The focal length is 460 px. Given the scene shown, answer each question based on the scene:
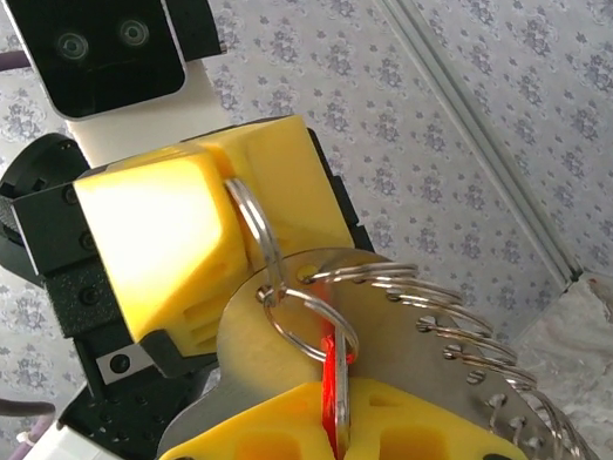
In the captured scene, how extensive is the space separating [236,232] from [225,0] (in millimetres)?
682

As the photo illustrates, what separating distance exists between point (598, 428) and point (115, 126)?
25.77 inches

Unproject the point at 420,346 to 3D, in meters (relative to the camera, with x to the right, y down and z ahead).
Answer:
(0.025, 0.025, 0.098)

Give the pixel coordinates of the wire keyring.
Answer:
(257, 234)

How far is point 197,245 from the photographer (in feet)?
0.25

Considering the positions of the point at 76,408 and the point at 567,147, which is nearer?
the point at 76,408

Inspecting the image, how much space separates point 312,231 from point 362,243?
0.06 meters

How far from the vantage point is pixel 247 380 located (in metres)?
0.10

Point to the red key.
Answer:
(331, 356)

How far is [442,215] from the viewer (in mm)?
777

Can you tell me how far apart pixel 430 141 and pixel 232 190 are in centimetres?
72.9

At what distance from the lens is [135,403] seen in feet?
0.77

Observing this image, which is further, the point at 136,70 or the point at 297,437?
the point at 136,70

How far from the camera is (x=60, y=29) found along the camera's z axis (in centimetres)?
14.5

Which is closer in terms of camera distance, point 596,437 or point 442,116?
point 596,437

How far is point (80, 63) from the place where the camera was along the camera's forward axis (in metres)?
0.15

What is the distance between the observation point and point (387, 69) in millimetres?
726

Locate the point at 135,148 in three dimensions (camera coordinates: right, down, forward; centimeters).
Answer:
(-5.9, -2.8, 16.1)

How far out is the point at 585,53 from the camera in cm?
49.7
